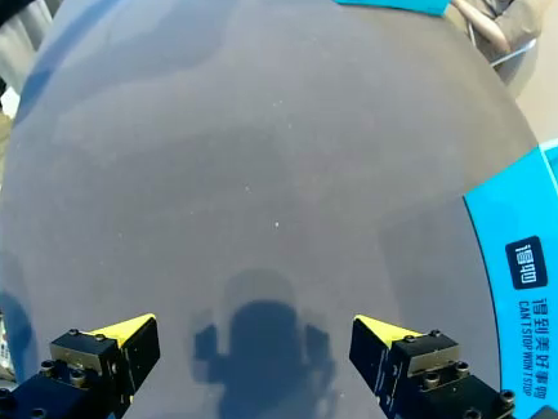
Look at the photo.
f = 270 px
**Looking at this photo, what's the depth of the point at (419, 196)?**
29.0 centimetres.

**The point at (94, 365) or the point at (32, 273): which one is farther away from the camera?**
The point at (32, 273).

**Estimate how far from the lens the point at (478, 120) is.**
34.3 centimetres.

